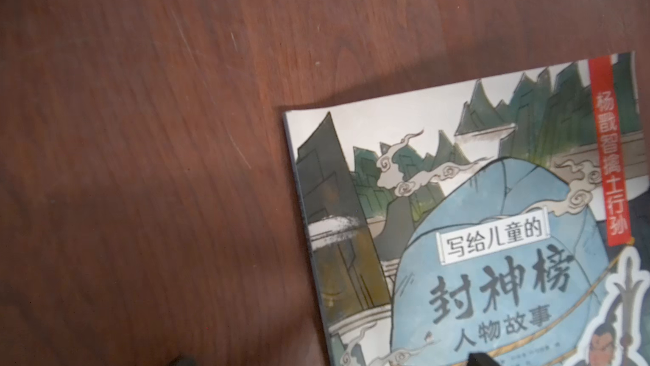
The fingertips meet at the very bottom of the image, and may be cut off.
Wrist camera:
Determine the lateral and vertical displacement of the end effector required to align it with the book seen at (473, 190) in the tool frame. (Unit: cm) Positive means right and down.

[+7.0, -2.6]

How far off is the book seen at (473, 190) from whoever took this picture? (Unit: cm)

14.4

